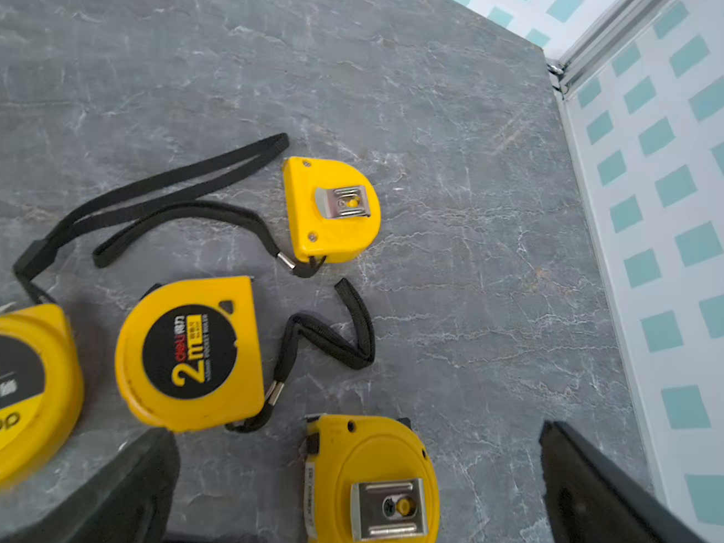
How far ahead, along the approach direction, is the clip-up tape measure near 372,502 from the gripper fingers? Tell me briefly.

Estimated 0.030 meters.

In the wrist-mounted camera's picture, how far above or below the tool's aim does the clip-up tape measure near 372,502 appear? Tell me briefly.

Around 0.068 meters down, I think.

lateral delta fingertips to the clip-up tape measure near 372,502
Tell me briefly.

Close to 0.006 meters to the right.

